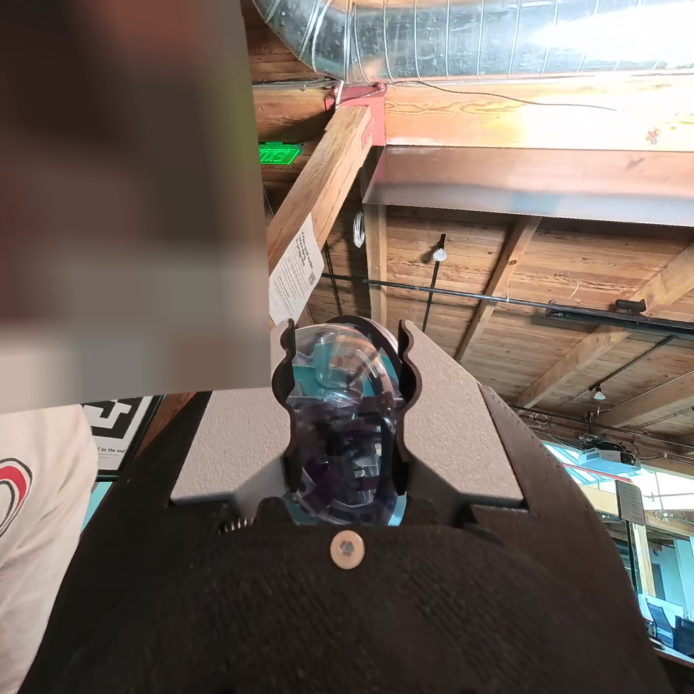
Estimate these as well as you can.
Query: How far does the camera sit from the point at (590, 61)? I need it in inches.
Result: 43.1 inches
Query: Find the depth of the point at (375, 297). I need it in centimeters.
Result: 348.0 centimeters
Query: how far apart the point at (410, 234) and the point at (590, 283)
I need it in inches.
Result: 70.3 inches
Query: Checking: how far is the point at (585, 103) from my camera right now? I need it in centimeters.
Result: 136.4 centimeters
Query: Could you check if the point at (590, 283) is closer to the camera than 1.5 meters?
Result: no
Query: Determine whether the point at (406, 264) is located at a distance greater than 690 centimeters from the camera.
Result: no
